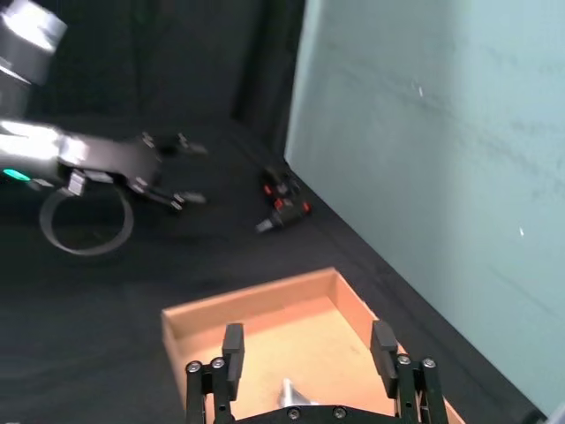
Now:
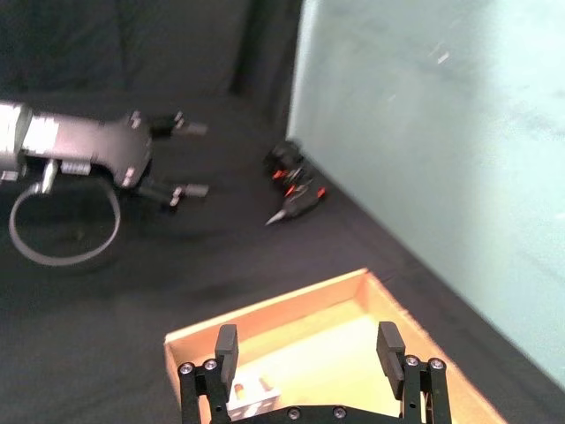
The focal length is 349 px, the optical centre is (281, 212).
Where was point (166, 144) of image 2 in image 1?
[173, 160]
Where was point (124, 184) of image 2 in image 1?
[138, 190]
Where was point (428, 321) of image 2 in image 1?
[392, 320]
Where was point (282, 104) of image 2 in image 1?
[280, 130]
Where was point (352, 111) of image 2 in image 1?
[343, 137]
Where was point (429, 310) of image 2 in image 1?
[394, 308]
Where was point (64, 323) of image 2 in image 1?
[81, 302]
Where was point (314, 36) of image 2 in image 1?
[310, 70]
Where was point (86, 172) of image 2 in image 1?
[110, 180]
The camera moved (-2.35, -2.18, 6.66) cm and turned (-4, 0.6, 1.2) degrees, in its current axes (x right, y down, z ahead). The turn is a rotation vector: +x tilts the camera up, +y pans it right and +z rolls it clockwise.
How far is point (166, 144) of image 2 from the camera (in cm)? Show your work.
Match in image 1: (173, 160)
Lens distortion: small
With the camera's turn undone = (173, 160) rotated by (4, -0.6, -1.2) degrees = (166, 137)
Disparity in y = 137 - 144 = -7 px, too small to triangulate
Depth ≈ 55.2 cm
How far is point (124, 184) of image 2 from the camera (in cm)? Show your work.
Match in image 1: (138, 190)
Lens distortion: small
With the camera's turn undone = (138, 190) rotated by (4, -0.6, -1.2) degrees = (132, 168)
Disparity in y = 168 - 184 = -16 px
Pixels from centre = 168 - 212 = -44 px
Depth = (focal length * move down - pixels from centre * move ahead) / disparity = (349 * (-2.18) - (-44) * 6.66) / (-16) = (-760.82 - (-293.04)) / (-16) = -467.78 / (-16) = 29.2 cm
